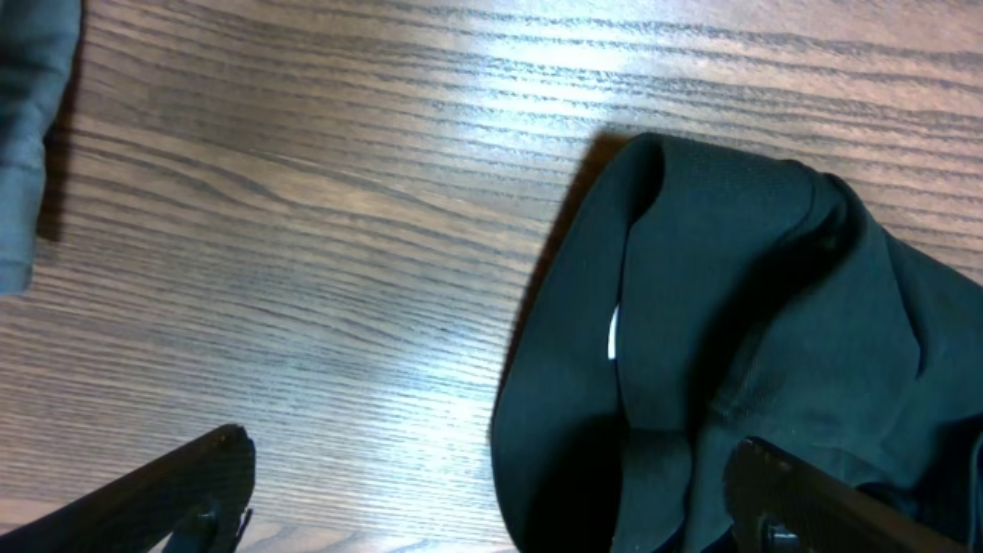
Left or right: where is the black garment at [800, 329] relative to the jaws?
Answer: right
4 centimetres forward along the gripper axis — would that still leave it short of the black garment at [800, 329]? Answer yes or no.
Answer: yes
